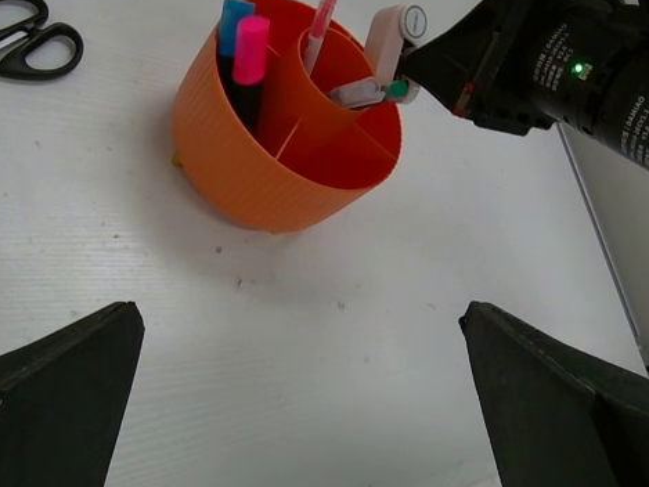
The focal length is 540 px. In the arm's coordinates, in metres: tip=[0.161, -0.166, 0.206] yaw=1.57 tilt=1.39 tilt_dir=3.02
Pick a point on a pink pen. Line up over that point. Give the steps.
Pink pen: at (327, 0)
Where the gripper would land: (107, 418)
Error right in the image ≈ 0.052 m
Error up in the image ≈ 0.225 m
Image right, in the arm's axes = (cos(yaw), sin(yaw)) = (cos(1.57), sin(1.57)) = (0.001, 1.000)
Image up, in the arm's axes = (-sin(yaw), cos(yaw)) = (-1.000, 0.001)
Move = error right × image right + error up × image up = 0.052 × (0.001, 1.000) + 0.225 × (-1.000, 0.001) = (-0.225, 0.052) m
New position = tip + move = (0.161, -0.166) + (-0.225, 0.052) = (-0.064, -0.114) m
Distance to move = √((-0.225)² + 0.052²) = 0.231 m
Lined up already (within 0.02 m)? 0.231 ≥ 0.02, so no
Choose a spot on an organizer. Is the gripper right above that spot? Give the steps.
Organizer: at (278, 184)
Where the gripper would land: (107, 418)
Error right in the image ≈ 0.058 m
Error up in the image ≈ 0.131 m
Image right, in the arm's axes = (cos(yaw), sin(yaw)) = (cos(1.57), sin(1.57)) = (0.001, 1.000)
Image up, in the arm's axes = (-sin(yaw), cos(yaw)) = (-1.000, 0.001)
Move = error right × image right + error up × image up = 0.058 × (0.001, 1.000) + 0.131 × (-1.000, 0.001) = (-0.131, 0.058) m
New position = tip + move = (0.161, -0.166) + (-0.131, 0.058) = (0.030, -0.108) m
Distance to move = √((-0.131)² + 0.058²) = 0.143 m
Lined up (within 0.02 m)? 0.143 ≥ 0.02, so no
